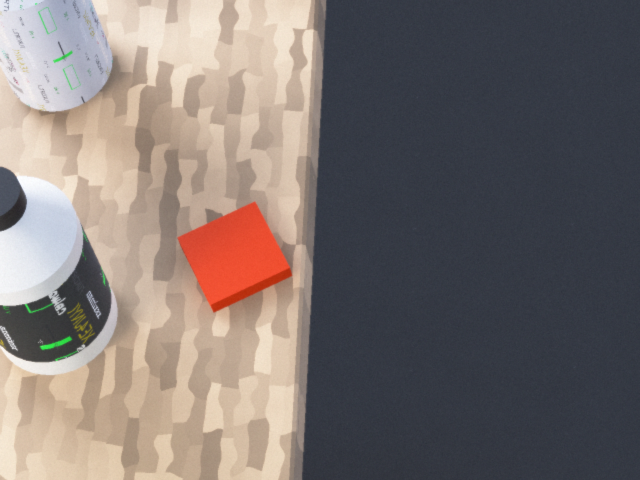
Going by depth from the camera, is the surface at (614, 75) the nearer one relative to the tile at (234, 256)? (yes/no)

No

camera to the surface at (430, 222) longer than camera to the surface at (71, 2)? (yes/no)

Yes

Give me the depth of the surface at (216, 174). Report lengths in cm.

117.9

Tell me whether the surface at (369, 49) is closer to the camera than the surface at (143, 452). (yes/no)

No

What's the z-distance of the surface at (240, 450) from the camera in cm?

109.6

